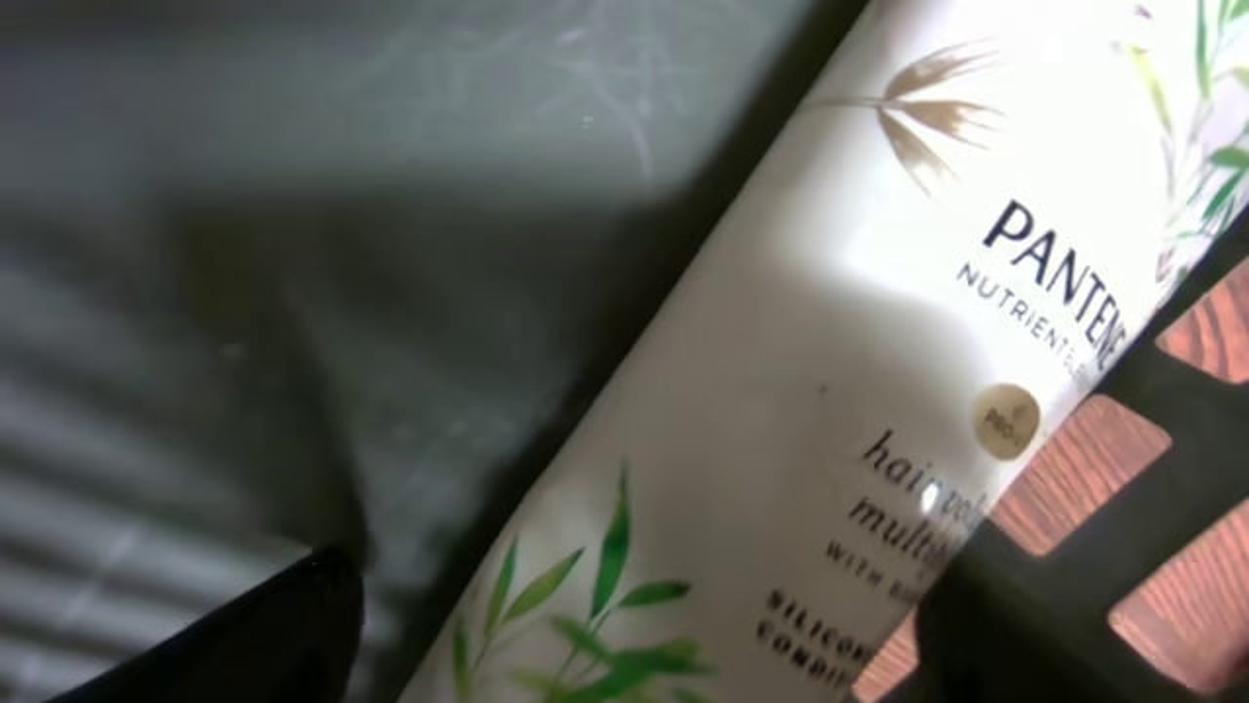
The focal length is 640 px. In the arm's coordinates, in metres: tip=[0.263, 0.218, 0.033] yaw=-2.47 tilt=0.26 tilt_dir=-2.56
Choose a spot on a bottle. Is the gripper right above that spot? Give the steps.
Bottle: at (990, 196)
Going straight down, the gripper lands at: (620, 577)
Offset right in the picture ≈ 0.037 m
Offset up in the picture ≈ 0.058 m
Picture right, in the arm's axes = (cos(yaw), sin(yaw)) = (cos(-2.47), sin(-2.47)) = (-0.783, -0.622)
Picture up, in the arm's axes = (-sin(yaw), cos(yaw)) = (0.622, -0.783)
Move = offset right · picture right + offset up · picture up = 0.037 · (-0.783, -0.622) + 0.058 · (0.622, -0.783) = (0.007, -0.068) m
New position = tip + move = (0.263, 0.218) + (0.007, -0.068) = (0.270, 0.150) m
Distance to move = √(0.007² + (-0.068)²) = 0.068 m
Lined up (within 0.02 m)? 0.068 ≥ 0.02, so no
